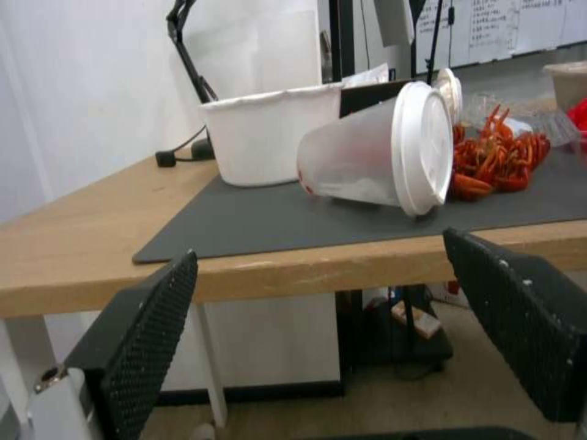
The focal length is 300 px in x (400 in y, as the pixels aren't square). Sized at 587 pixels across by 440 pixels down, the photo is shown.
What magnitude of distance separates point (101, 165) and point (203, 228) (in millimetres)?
778

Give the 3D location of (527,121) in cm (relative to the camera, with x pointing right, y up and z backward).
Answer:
(33.0, 10.7, -41.4)

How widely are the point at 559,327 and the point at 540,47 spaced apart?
10.271 ft

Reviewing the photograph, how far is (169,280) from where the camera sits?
97mm

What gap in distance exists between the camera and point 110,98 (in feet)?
2.80

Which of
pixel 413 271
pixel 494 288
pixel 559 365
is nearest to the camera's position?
pixel 559 365

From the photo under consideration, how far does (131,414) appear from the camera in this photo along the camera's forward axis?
0.252 feet

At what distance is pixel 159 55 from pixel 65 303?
69.3cm

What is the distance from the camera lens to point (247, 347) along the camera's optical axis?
42.62 inches

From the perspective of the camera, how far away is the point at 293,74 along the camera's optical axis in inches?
30.52

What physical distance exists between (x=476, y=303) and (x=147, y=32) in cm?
93.3

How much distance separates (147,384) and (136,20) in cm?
92.3

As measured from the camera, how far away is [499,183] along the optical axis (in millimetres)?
287

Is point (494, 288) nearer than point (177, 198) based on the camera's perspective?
Yes

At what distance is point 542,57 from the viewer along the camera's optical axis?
243.2 centimetres

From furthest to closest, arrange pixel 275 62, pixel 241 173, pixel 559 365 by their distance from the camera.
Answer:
pixel 275 62
pixel 241 173
pixel 559 365

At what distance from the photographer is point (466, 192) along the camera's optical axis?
0.912 feet

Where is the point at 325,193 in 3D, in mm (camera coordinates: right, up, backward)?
(36, 24, -330)

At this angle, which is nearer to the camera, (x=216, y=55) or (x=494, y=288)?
(x=494, y=288)

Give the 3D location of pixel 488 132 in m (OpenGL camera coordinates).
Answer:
(0.211, 0.073, -0.317)

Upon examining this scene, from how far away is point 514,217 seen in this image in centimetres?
24.9

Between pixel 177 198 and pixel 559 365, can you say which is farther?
pixel 177 198

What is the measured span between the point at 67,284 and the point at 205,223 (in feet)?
0.43
